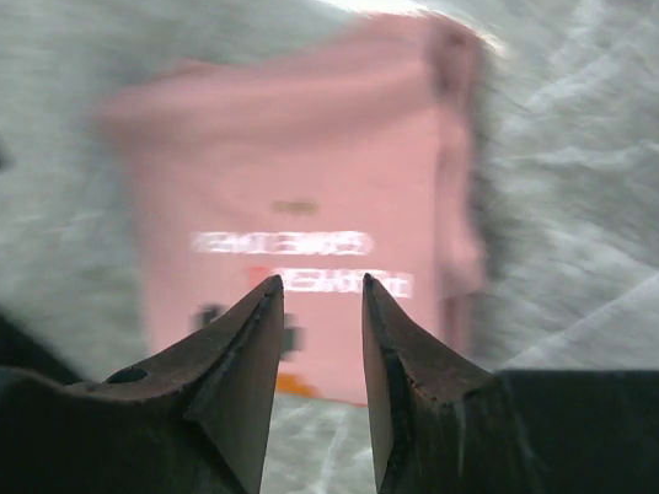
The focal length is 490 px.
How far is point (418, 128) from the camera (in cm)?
25.0
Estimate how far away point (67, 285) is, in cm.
42.0
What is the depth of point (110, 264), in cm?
39.2
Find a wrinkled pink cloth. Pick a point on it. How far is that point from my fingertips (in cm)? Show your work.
Where the fingertips would meet: pixel (321, 288), depth ≈ 14.9 cm
Wrinkled pink cloth: pixel (312, 166), depth ≈ 27.4 cm
Forward = object depth - fingertip depth = 27.4 - 14.9 = 12.5 cm
Right of the fingertips ≈ -0.9 cm
Down from the fingertips ≈ -5.3 cm
Total distance = √(forward² + right² + down²) = √(12.5² + (-0.9)² + (-5.3)²) = 13.6 cm
